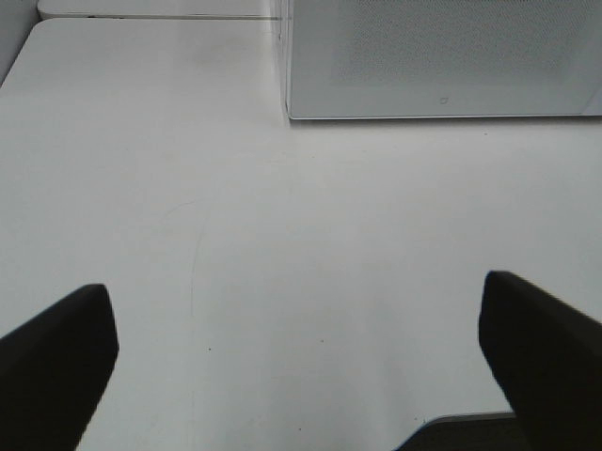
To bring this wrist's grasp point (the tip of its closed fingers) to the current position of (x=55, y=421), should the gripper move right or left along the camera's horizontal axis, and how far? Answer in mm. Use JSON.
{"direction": "left", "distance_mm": 49}

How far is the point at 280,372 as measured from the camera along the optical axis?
364 millimetres

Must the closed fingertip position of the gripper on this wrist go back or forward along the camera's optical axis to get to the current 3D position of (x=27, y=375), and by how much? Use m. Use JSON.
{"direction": "back", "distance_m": 0.036}

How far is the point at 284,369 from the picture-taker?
0.366 metres

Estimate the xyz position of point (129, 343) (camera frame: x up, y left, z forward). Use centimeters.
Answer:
(-11.1, 13.6, 37.4)

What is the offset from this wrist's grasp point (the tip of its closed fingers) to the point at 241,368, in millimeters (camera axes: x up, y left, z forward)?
(-97, 45, 244)

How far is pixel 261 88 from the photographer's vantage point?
0.586m

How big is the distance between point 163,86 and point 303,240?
0.285 m

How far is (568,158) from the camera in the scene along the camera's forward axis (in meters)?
0.530

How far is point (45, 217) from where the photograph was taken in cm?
44.6

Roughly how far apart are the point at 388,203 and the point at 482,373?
179mm

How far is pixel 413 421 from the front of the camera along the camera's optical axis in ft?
1.137

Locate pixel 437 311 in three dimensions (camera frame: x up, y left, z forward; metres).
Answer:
(-0.092, -0.120, 0.403)

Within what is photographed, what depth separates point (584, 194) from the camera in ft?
1.627

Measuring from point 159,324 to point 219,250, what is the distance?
84 mm

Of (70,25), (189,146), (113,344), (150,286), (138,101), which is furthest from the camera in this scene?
(70,25)

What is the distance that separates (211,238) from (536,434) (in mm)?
366

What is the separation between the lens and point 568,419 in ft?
0.288

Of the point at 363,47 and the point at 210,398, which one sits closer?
the point at 210,398

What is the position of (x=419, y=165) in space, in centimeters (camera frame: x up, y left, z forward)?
(4.3, -13.2, 51.2)

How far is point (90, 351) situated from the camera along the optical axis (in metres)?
0.108

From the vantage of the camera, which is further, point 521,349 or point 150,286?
point 150,286

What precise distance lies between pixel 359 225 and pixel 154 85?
0.318 meters

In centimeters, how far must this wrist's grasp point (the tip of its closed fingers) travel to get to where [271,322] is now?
27.8

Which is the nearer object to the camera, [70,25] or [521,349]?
[521,349]

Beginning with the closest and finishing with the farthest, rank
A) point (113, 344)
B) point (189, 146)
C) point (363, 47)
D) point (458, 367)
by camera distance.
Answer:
point (113, 344), point (458, 367), point (363, 47), point (189, 146)

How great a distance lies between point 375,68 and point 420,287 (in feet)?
0.744
